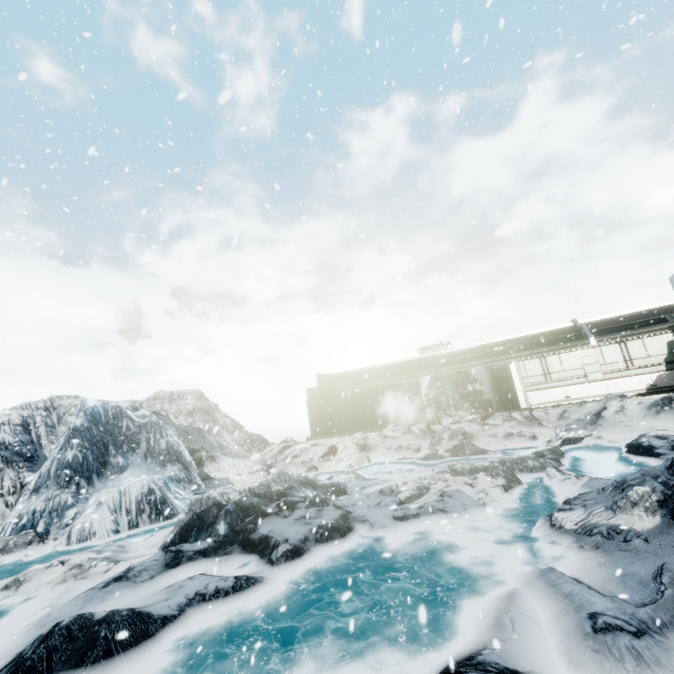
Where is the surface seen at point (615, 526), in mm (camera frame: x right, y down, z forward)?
(4259, 2890, 5152)

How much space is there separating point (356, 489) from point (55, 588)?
7504 mm

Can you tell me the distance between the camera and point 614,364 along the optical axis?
1720 cm

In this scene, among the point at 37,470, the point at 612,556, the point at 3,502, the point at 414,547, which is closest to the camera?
the point at 612,556

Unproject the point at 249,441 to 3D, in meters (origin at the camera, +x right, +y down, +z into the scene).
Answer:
(-5.71, 6.80, 21.88)

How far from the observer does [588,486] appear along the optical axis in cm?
769

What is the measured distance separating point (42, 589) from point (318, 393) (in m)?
19.1

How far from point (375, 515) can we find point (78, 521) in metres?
9.33

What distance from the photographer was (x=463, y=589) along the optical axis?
16.5 ft

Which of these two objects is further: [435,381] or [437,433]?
[435,381]

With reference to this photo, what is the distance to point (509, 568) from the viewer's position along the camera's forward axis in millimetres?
5129

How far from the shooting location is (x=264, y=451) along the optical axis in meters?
21.2

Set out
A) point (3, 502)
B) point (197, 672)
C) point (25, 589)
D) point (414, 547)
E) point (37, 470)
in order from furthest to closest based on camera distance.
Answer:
point (37, 470) > point (3, 502) > point (25, 589) > point (414, 547) > point (197, 672)

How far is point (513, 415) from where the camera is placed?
16.3m

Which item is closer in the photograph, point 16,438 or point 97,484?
point 97,484

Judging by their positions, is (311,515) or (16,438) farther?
(16,438)

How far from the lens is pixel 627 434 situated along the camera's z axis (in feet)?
40.5

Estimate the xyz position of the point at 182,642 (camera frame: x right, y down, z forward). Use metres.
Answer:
(-2.14, 4.25, 4.68)

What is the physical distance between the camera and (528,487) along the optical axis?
8836 mm

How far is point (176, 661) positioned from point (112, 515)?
8210mm

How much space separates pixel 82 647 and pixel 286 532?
12.0ft

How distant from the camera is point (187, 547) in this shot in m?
7.47

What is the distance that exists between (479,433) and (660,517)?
36.9 ft
